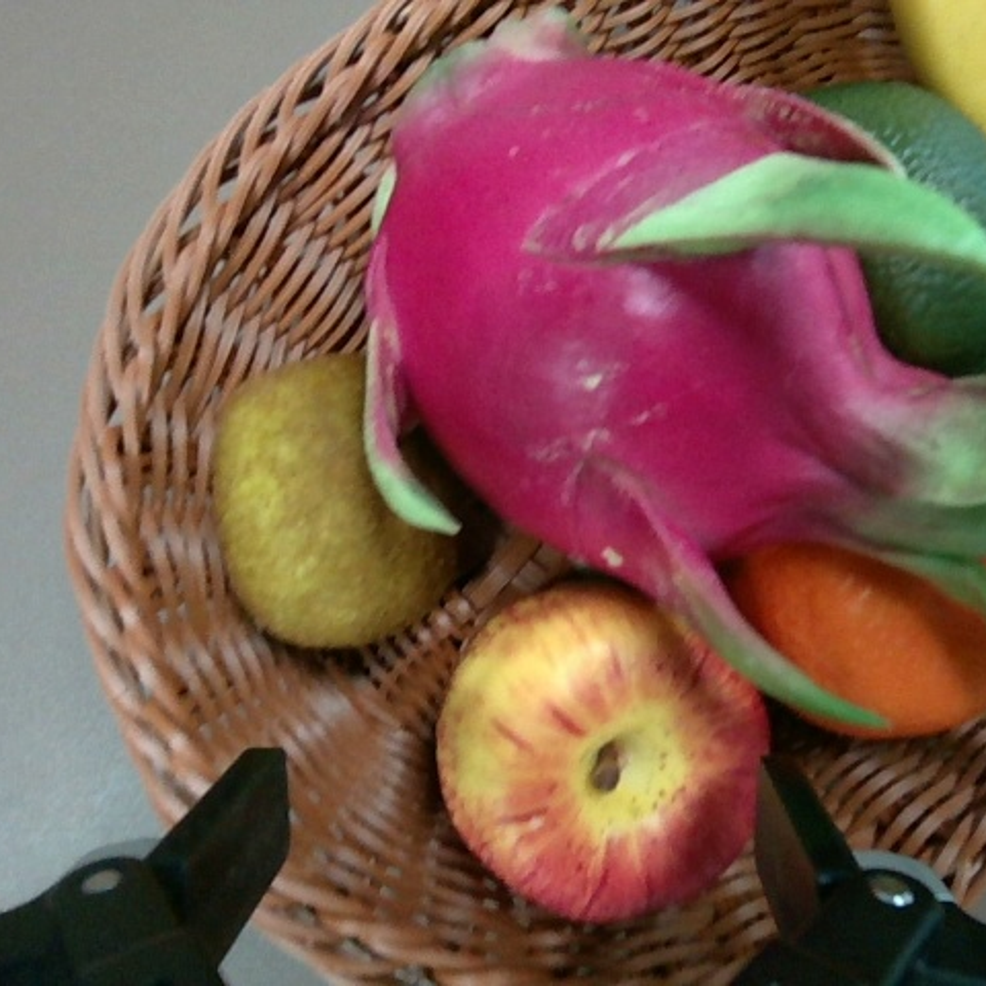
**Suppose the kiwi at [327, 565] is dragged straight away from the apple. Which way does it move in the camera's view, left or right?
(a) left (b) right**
a

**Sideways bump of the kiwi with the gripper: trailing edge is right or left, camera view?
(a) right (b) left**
a

